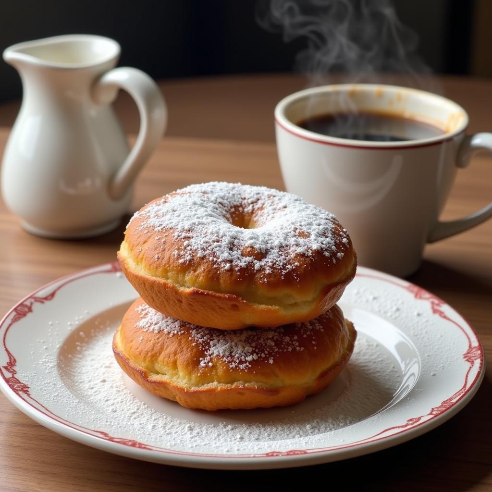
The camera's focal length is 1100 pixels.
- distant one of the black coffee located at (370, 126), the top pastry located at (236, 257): black coffee
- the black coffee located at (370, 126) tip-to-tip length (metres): 0.074
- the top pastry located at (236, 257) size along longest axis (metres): 0.083
